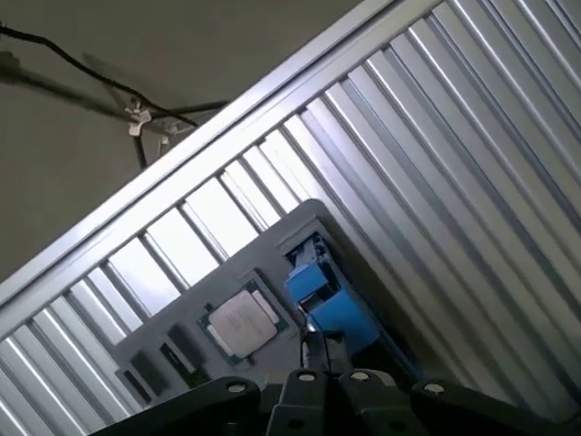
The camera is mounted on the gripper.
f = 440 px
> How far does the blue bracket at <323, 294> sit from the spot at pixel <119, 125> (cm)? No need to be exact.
Just about 106 cm.
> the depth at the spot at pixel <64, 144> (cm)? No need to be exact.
112 cm or so.
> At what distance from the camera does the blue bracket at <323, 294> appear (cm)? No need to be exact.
Its depth is about 20 cm.
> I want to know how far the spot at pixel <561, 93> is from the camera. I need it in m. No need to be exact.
0.34 m from the camera.
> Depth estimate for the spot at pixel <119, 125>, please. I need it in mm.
About 1118 mm.
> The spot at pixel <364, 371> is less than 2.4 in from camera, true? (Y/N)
N.
